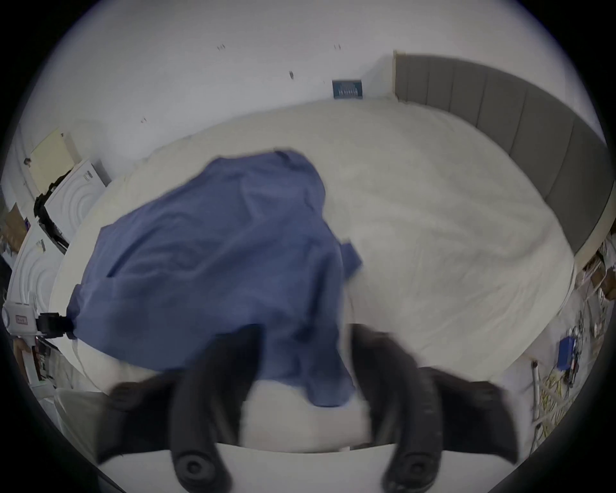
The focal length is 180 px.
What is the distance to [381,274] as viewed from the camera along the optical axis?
178 millimetres

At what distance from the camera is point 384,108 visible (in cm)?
54.4

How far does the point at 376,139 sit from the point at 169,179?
1.801ft

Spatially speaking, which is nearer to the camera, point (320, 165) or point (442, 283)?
point (442, 283)

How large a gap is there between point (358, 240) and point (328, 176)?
0.439 feet

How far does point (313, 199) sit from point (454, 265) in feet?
0.648

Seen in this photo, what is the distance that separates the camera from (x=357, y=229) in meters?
0.214

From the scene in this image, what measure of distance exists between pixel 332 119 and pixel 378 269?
20.17 inches

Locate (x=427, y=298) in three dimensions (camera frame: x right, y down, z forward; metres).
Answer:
(0.121, 0.053, 0.155)

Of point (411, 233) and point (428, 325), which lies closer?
point (428, 325)

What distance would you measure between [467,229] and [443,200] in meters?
0.060

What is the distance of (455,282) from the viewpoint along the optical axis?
0.157 metres

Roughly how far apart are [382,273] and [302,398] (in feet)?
0.474

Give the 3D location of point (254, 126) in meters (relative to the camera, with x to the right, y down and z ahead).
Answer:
(-0.189, -0.425, 0.538)

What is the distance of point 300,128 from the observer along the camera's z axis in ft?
1.467

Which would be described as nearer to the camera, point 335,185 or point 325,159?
point 335,185

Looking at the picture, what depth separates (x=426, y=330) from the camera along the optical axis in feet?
0.455

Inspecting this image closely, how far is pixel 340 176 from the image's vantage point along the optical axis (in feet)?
0.908

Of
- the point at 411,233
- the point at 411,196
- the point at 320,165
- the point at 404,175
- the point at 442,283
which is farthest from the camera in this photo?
the point at 320,165

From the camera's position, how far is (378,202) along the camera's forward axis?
23.5 cm

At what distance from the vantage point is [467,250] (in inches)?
6.84

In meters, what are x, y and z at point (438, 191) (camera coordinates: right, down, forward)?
(0.209, -0.089, 0.235)

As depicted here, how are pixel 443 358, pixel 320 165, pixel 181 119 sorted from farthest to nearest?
pixel 181 119 > pixel 320 165 > pixel 443 358
